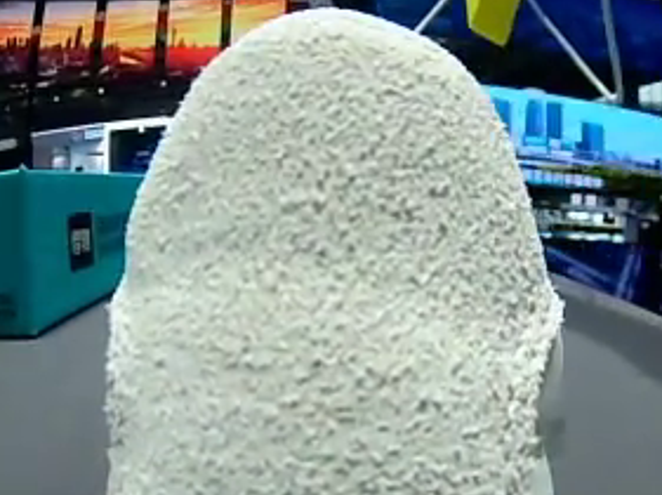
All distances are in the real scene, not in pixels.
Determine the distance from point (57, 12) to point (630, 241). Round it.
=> 5.7 m
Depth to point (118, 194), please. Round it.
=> 0.6 m
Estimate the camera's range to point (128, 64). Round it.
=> 4.6 m
